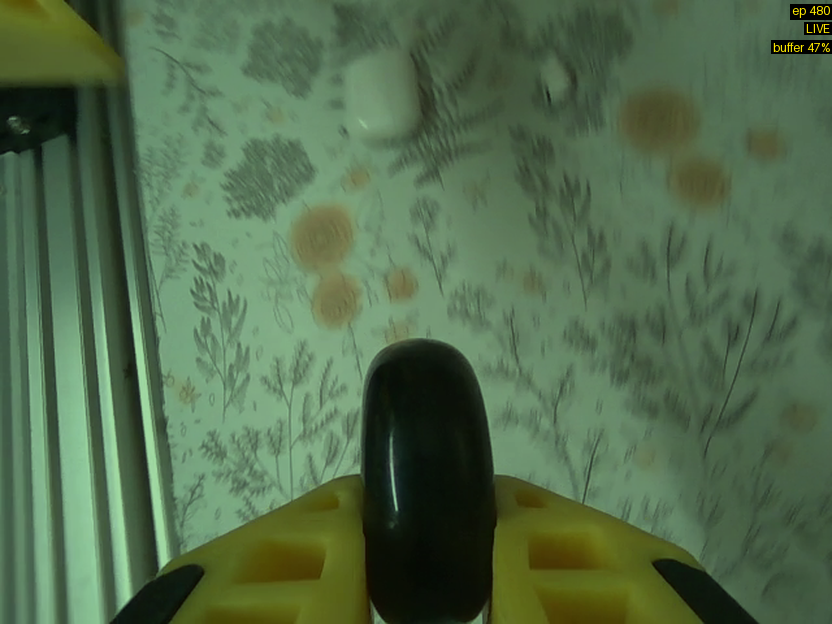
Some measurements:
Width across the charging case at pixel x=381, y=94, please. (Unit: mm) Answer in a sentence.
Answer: For the charging case at pixel x=381, y=94, the width is 44 millimetres.
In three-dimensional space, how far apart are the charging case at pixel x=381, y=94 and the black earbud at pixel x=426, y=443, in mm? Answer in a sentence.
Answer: The segment joining the charging case at pixel x=381, y=94 and the black earbud at pixel x=426, y=443 has a length of 275 millimetres.
